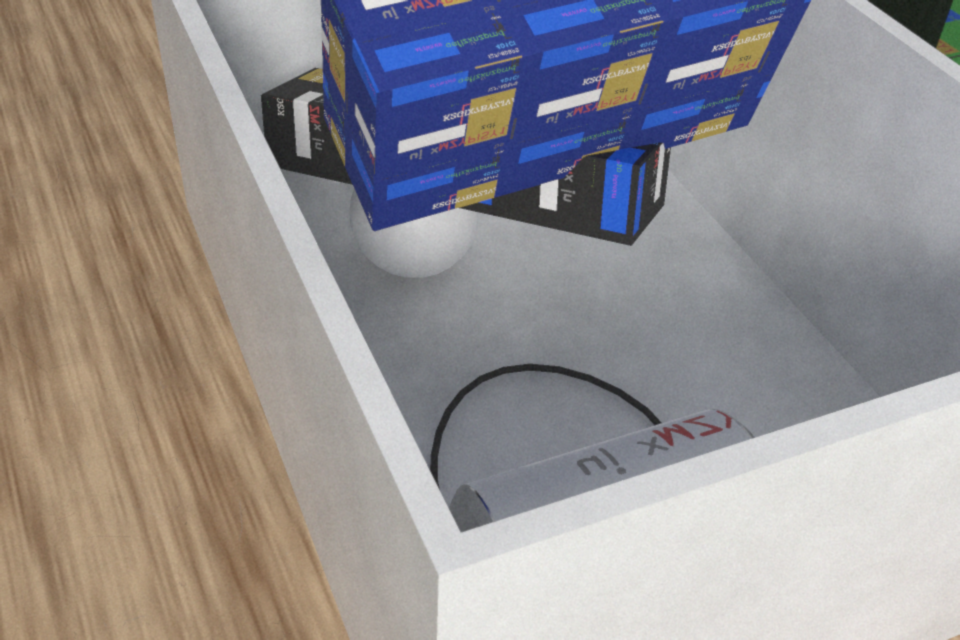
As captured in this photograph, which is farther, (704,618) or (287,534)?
(287,534)

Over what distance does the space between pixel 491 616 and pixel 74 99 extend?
1.855 feet

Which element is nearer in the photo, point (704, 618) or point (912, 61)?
point (704, 618)

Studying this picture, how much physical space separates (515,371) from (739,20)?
0.677ft

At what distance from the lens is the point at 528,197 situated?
49.7 centimetres

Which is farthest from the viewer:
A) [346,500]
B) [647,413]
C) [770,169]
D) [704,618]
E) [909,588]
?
[770,169]

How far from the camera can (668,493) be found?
28.9 centimetres

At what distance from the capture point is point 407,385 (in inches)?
21.45

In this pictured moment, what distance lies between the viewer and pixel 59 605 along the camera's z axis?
1.474ft

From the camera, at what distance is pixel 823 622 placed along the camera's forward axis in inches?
15.25

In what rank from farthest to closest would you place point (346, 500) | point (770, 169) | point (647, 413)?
point (770, 169)
point (647, 413)
point (346, 500)

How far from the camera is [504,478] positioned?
0.426 meters

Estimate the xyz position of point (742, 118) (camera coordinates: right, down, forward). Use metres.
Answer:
(0.121, -0.093, 0.502)

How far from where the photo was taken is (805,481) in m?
0.312

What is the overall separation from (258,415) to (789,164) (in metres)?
0.303

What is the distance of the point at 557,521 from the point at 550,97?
0.201m

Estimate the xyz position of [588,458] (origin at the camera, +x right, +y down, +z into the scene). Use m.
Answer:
(0.043, 0.055, 0.432)

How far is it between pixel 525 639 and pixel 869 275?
12.31 inches

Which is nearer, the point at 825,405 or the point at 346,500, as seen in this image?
the point at 346,500

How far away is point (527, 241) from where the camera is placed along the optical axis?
0.634m

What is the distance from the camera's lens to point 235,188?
0.437 metres

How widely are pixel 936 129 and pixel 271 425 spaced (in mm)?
327

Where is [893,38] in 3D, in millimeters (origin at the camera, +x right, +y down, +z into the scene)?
(183, -125, 484)
